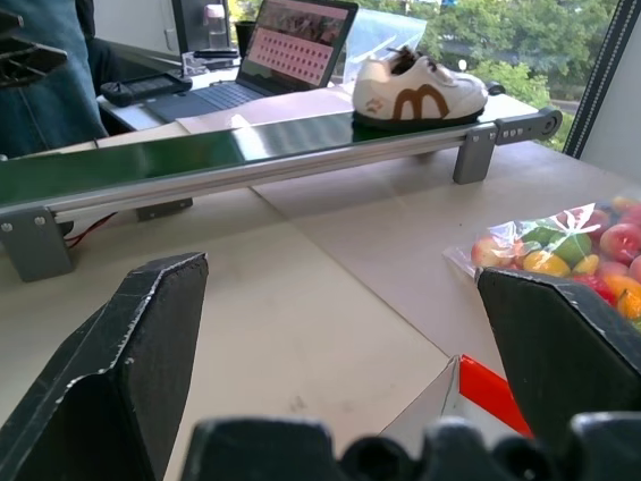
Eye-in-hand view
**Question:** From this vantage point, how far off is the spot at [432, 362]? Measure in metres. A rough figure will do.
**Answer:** 0.29m

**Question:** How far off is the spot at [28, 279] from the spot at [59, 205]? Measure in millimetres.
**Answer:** 67mm

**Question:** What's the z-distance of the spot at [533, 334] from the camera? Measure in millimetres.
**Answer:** 81mm

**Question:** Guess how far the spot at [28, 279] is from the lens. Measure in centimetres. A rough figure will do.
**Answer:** 35cm

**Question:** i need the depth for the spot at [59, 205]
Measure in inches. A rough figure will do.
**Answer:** 13in

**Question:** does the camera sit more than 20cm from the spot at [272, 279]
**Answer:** yes

